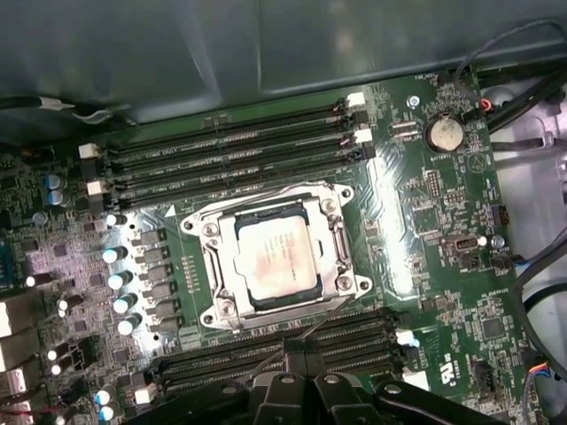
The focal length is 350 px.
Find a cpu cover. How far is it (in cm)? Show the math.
Position in the image: (336, 257)
Endpoints: (206, 271), (348, 240)
Apparent span = sqrt((348 - 206)^2 + (271 - 240)^2) = 145 px
Actual span: about 8.3 cm
Distance from the camera = focal length * actual span / apparent span = 350 * 8.3 / 145 = 20.0 cm
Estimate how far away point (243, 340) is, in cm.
20.5
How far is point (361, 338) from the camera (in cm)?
20.6
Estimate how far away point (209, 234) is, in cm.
19.9
